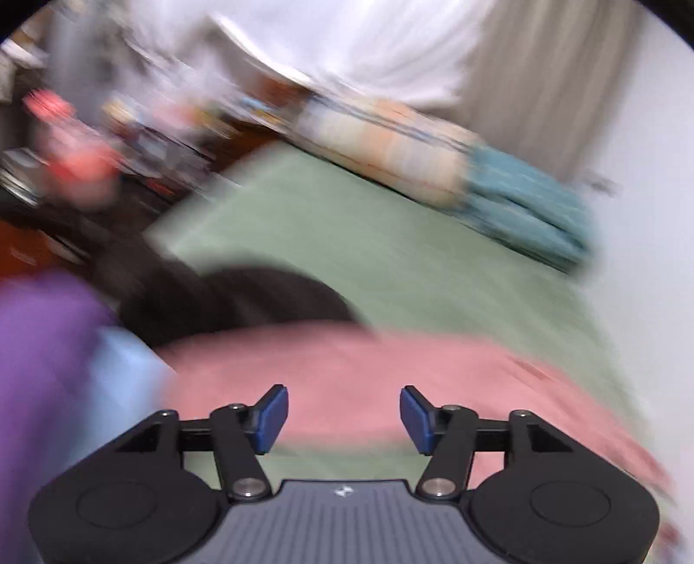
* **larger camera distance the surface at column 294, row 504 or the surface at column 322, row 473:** The surface at column 322, row 473
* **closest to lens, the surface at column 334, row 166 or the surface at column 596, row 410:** The surface at column 596, row 410
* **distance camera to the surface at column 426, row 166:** 106.3 cm
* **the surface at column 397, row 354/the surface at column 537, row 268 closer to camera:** The surface at column 397, row 354
